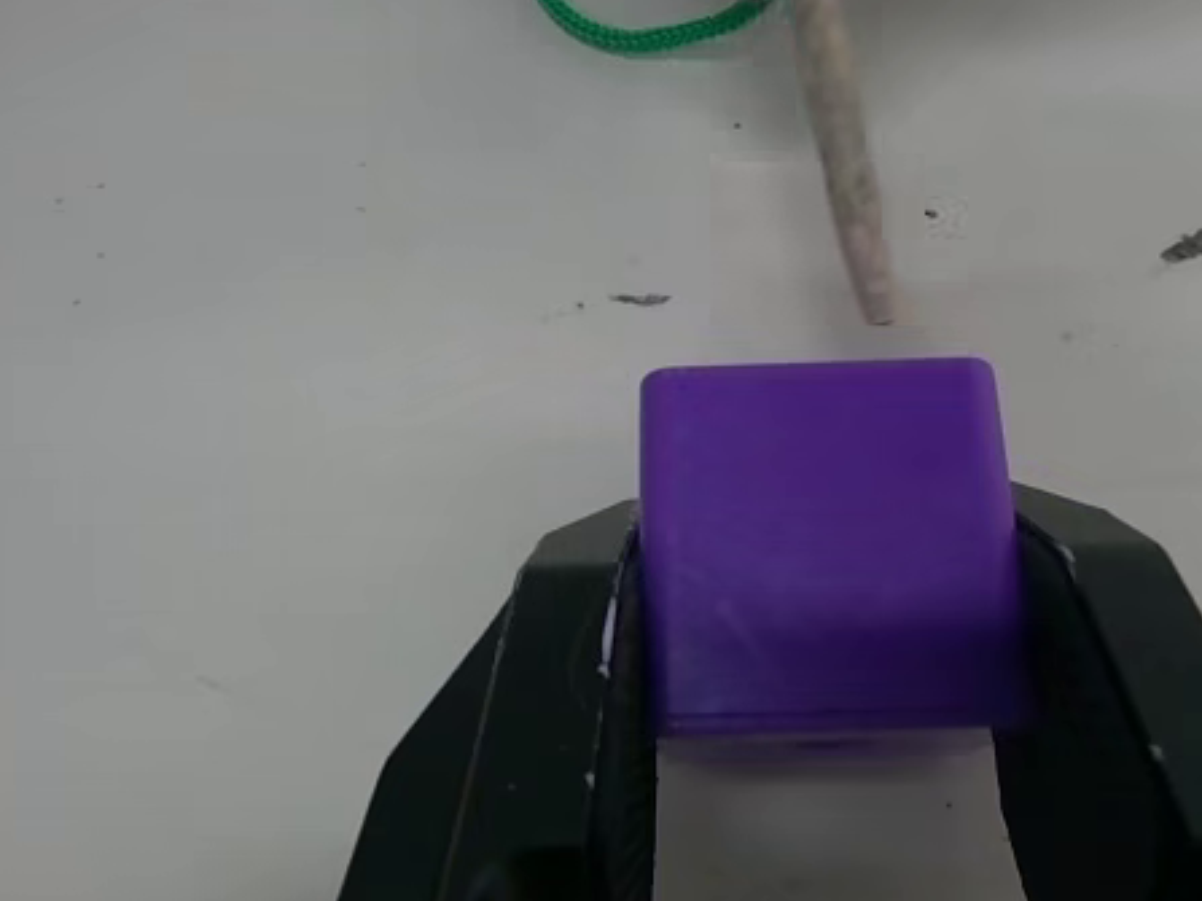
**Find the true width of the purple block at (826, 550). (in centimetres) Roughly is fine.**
about 3 cm

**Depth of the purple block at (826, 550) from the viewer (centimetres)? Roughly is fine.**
about 8 cm

